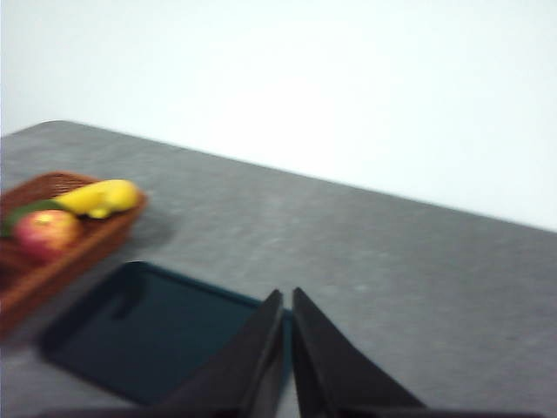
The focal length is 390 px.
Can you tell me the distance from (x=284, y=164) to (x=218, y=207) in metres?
0.189

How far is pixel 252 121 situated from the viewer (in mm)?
775

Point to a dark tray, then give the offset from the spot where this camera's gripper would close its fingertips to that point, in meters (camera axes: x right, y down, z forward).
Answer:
(149, 331), offset (-0.155, 0.110, 0.322)

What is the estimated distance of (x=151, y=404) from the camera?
0.372 m

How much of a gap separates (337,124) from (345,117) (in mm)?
22

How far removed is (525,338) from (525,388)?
76 mm

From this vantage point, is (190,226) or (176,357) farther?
(190,226)

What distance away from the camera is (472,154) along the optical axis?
661mm

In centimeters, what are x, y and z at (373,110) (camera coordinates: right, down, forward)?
(15.3, -16.9, 68.1)

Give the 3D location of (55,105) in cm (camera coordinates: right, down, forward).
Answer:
(-55.0, -24.4, 94.2)

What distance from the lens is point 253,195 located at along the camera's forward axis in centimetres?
71.8

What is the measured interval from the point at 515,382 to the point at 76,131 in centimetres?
95.0

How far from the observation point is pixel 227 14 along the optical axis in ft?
2.261

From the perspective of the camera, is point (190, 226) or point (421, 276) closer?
point (421, 276)

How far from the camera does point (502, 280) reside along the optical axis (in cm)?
56.1

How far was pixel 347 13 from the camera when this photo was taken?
62.1 centimetres

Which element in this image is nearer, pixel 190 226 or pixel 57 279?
pixel 57 279

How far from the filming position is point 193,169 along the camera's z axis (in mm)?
787
